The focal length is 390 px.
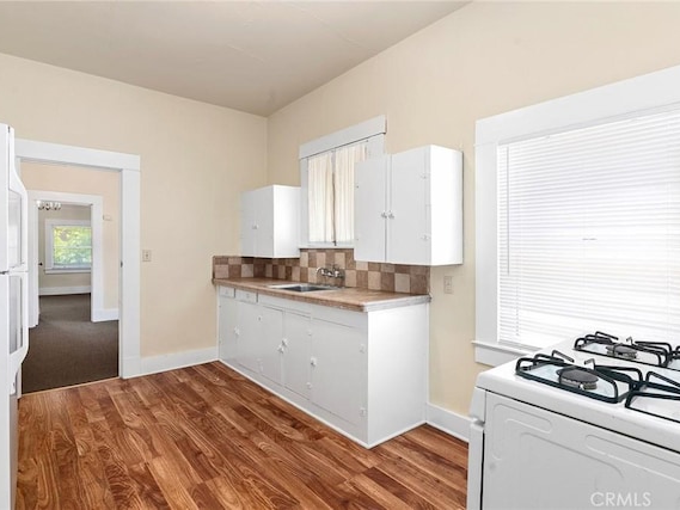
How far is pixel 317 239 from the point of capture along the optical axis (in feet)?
12.2

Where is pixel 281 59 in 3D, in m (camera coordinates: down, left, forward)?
(-1.60, 0.48, 3.17)

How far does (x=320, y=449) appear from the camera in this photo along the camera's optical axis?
2352 mm

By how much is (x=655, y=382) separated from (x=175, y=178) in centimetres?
407

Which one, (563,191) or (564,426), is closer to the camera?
(564,426)

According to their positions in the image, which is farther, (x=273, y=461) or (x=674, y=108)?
(x=273, y=461)

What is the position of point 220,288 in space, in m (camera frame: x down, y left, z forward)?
(0.36, 1.29, 4.22)

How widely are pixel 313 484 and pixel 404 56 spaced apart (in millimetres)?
2840

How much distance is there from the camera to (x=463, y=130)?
2.46 metres

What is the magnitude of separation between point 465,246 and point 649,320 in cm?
102

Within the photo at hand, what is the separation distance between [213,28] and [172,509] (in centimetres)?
292

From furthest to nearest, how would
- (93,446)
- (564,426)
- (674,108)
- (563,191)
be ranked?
(93,446) > (563,191) > (674,108) > (564,426)

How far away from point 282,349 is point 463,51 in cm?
250

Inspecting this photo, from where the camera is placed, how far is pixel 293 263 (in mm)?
4107

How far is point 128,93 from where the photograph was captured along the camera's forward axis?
147 inches

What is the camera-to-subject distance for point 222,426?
2657 millimetres

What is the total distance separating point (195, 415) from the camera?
2857mm

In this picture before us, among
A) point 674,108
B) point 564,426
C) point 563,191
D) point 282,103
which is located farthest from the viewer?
point 282,103

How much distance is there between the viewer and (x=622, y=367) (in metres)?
1.22

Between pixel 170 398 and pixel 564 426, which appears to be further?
pixel 170 398

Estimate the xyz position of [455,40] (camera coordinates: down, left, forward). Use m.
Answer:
(-1.40, -0.76, 2.50)

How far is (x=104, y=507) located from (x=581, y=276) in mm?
2612

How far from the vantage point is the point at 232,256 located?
442 centimetres
